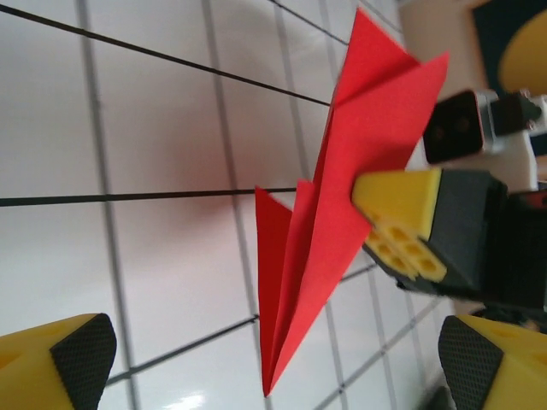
The distance between the lens and the paper plane near <342, 196> is 0.16 m.
The range from the camera to the point at <328, 210> is 0.16 m.
From the lens, the point at <538, 143> is about 0.60 m away.
The Euclidean distance from the paper plane near <342, 196> to the point at <86, 283> measures 0.14 m.
The point at <357, 198> sits 0.16 m from the camera.
In this image, the point at <134, 149> is behind the point at <517, 277> by roughly 0.05 m.
